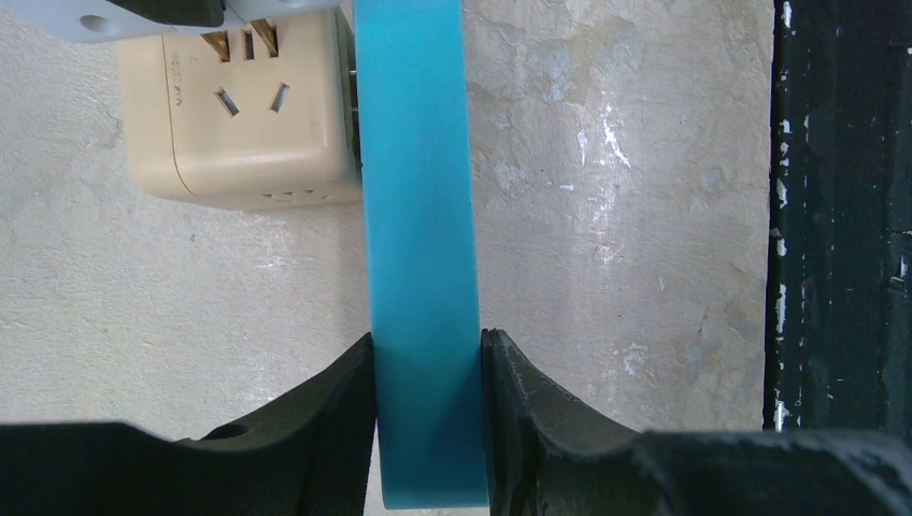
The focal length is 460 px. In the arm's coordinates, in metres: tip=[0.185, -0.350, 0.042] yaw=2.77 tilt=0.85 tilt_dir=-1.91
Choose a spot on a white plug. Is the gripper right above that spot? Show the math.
White plug: at (242, 131)
Spot straight below the gripper: (438, 337)
Error right in the picture: about -0.049 m
Error up in the picture: about 0.057 m
Picture right, in the arm's axes = (cos(yaw), sin(yaw)) = (cos(2.77), sin(2.77)) = (-0.932, 0.363)
Picture up, in the arm's axes = (-sin(yaw), cos(yaw)) = (-0.363, -0.932)
Move = error right * picture right + error up * picture up = -0.049 * (-0.932, 0.363) + 0.057 * (-0.363, -0.932) = (0.025, -0.071) m
Goal = tip + move = (0.185, -0.350) + (0.025, -0.071) = (0.210, -0.421) m
Length of the move = sqrt(0.025^2 + (-0.071)^2) = 0.075 m
Lined up (within 0.02 m)? 0.075 >= 0.02, so no
